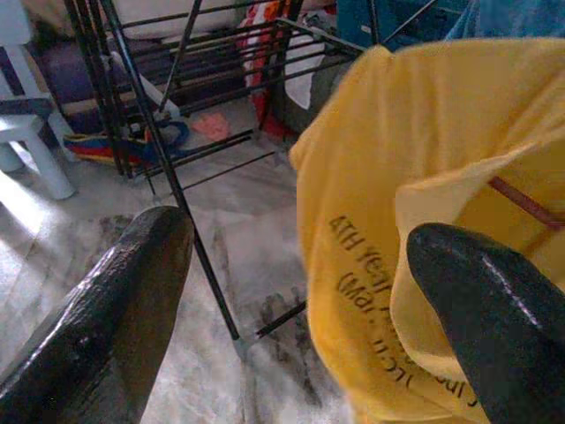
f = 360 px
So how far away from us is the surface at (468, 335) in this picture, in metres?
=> 0.076m
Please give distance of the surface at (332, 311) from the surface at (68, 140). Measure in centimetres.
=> 112.6cm
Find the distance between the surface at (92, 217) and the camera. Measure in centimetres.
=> 111.4cm
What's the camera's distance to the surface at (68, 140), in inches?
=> 43.0in
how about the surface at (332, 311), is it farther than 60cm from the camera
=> Nope
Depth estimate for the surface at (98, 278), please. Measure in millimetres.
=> 65mm
